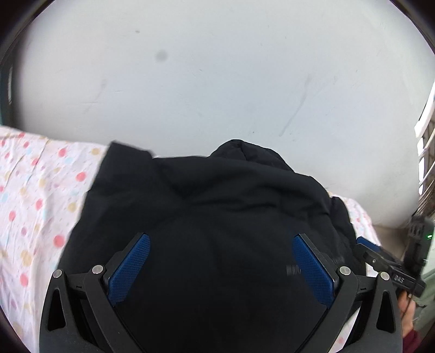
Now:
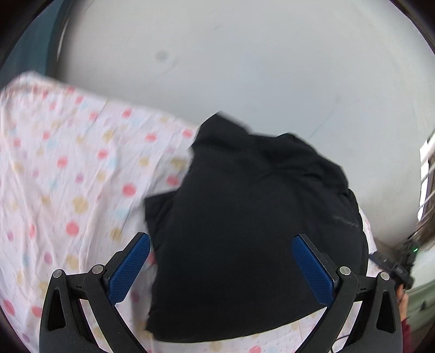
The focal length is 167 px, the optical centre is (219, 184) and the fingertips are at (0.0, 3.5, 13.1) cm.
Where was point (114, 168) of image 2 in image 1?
[44, 219]
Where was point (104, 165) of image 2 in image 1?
[40, 215]
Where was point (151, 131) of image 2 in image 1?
[82, 168]
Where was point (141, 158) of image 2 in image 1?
[70, 203]
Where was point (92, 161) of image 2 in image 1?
[32, 212]
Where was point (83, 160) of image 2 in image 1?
[25, 212]
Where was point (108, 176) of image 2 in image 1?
[40, 227]
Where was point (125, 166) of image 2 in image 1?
[56, 214]
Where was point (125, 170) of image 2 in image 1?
[56, 218]
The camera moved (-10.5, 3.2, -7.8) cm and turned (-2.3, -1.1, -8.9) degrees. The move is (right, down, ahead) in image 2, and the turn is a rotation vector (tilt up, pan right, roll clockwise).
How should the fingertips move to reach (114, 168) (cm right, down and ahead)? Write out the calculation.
Same point in image 1: (44, 219)
Lens distortion: too large to triangulate
Depth by eye ≈ 23.4 cm
Right of the camera ≈ -17.4 cm
Down from the camera ≈ -2.7 cm
From the fingertips = (right, down, depth) - fingertips = (-17.4, -2.7, 23.4) - (0.0, 3.5, 13.1) = (-17.4, -6.2, 10.3) cm
If I closed now, would that point be between the fingertips? no
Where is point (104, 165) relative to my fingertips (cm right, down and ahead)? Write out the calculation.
Same point in image 1: (40, 215)
Lens distortion: too large to triangulate
Depth by eye ≈ 23.1 cm
Right of the camera ≈ -19.5 cm
Down from the camera ≈ -3.3 cm
From the fingertips = (right, down, depth) - fingertips = (-19.5, -3.3, 23.1) - (0.0, 3.5, 13.1) = (-19.5, -6.8, 10.0) cm
If I closed now, would that point be between the fingertips? no
